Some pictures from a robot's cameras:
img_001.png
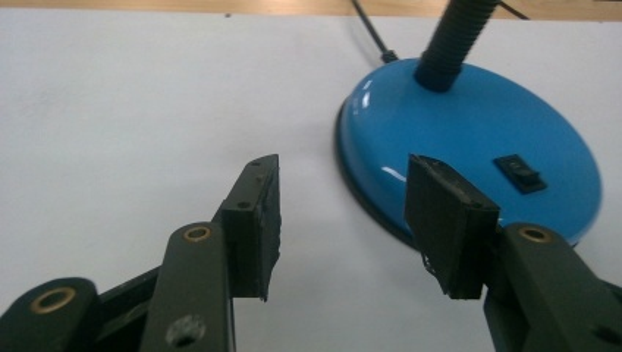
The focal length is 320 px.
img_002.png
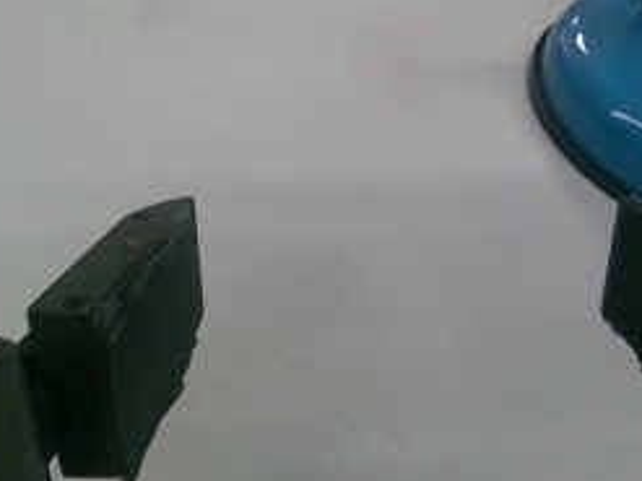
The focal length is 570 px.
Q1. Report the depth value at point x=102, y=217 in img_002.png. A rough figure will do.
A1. The depth is 17 centimeters.

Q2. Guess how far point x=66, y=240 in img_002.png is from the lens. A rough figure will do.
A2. About 16 centimeters.

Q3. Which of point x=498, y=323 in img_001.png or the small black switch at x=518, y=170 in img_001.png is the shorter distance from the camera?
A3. Point x=498, y=323 in img_001.png, by the look of it.

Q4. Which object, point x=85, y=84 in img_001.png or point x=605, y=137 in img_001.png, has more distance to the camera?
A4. Point x=605, y=137 in img_001.png is deeper.

